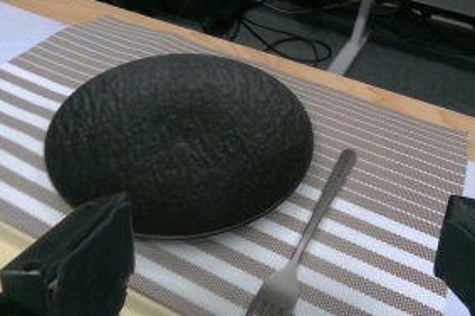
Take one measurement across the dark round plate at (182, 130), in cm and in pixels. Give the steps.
Actual span: about 20.2 cm
Opposite edges: (46, 146), (313, 146)
Span in pixels = 313 - 46 = 267 px
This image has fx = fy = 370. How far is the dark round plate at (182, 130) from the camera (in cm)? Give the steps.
Depth = focal length * actual span / span in pixels = 370 * 20.2 / 267 = 28.0 cm
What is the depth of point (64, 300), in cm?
6.3
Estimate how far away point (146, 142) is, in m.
0.299
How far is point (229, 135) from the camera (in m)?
0.307
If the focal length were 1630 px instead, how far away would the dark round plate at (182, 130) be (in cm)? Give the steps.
Depth = focal length * actual span / span in pixels = 1630 * 20.2 / 267 = 123.3 cm
